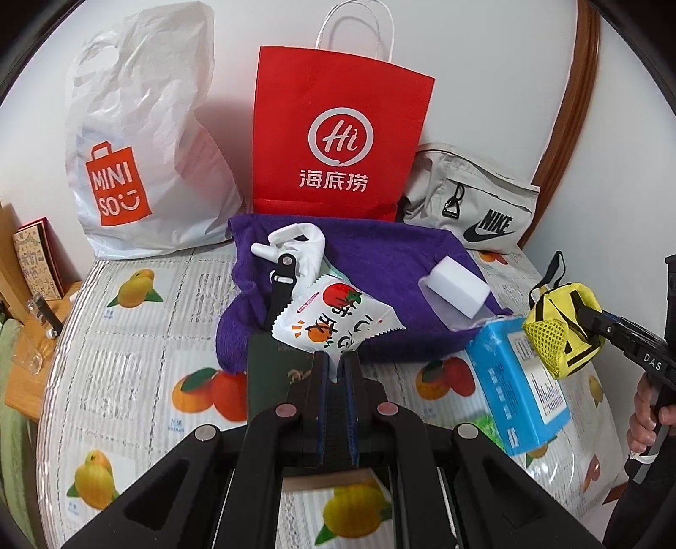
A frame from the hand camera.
Input: How far does the camera sit from the purple towel located at (380, 261)?
Output: Roughly 37.2 centimeters from the viewpoint.
Input: Which is more close to camera, the white glove located at (295, 244) or the white Miniso plastic bag located at (139, 139)?
Output: the white Miniso plastic bag
Input: Roughly how far is the white sponge block located at (458, 286) from the white glove located at (295, 244) in the actual scene?
Output: The distance is about 21.0 centimeters.
Input: What depth does the camera see the point at (405, 160) at?
Output: Roughly 32.7 centimeters from the viewpoint.
Input: From the viewpoint of this shot, is the black strap located at (280, 286) under 50 centimeters away?
Output: Yes.
